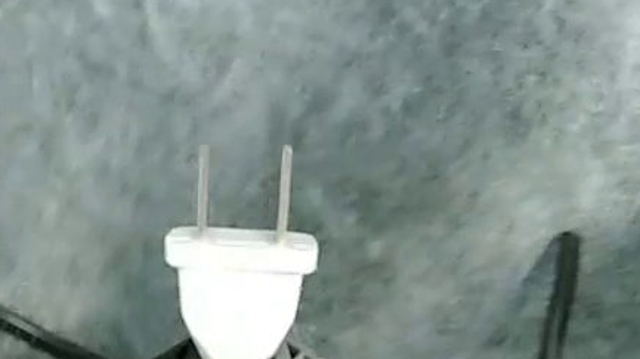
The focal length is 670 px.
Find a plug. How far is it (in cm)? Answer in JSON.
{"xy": [241, 285], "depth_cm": 11.7}
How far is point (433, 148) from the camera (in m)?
0.158
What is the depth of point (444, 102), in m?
0.153
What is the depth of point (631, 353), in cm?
17.8
